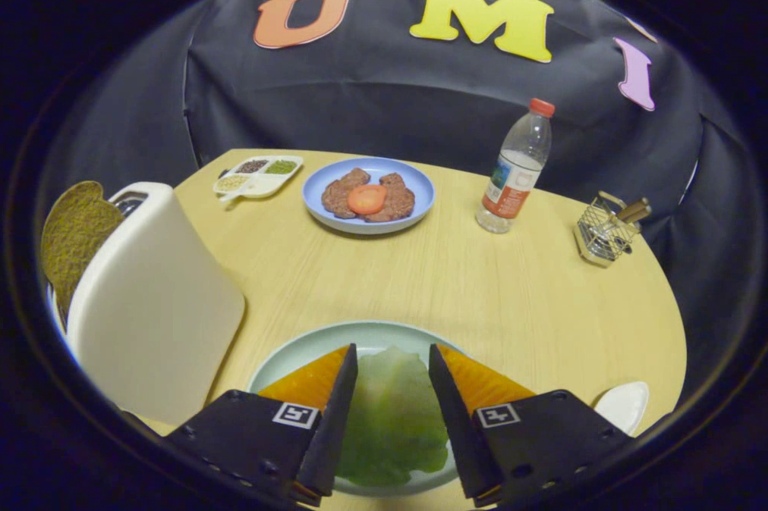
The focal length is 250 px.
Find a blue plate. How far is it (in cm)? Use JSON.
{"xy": [416, 181], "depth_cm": 41.5}
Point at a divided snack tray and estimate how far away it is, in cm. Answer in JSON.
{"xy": [257, 175], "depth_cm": 39.3}
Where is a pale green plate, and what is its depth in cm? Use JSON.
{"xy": [300, 348], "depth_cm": 17.8}
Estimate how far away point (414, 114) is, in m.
0.53
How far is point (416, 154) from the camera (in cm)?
61.1
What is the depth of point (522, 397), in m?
0.07
